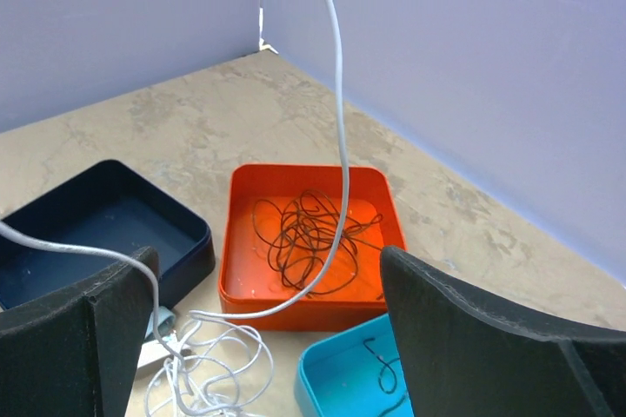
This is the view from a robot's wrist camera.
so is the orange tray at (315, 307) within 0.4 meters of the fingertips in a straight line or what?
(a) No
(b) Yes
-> b
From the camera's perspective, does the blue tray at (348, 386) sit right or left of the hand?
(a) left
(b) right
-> b
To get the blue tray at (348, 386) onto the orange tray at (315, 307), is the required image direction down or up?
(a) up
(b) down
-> a
